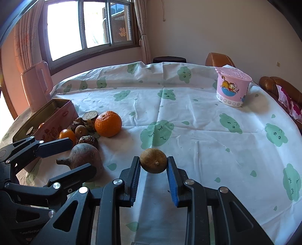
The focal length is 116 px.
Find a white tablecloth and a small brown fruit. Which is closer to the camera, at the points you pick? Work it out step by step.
White tablecloth: at (198, 135), depth ≈ 17.7 cm
Small brown fruit: at (153, 160), depth ≈ 10.6 cm
Comparison: 10.6 < 17.7
Closer to the camera: small brown fruit
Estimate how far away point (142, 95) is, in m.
0.29
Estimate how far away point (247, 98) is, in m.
0.23
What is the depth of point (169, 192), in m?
0.12
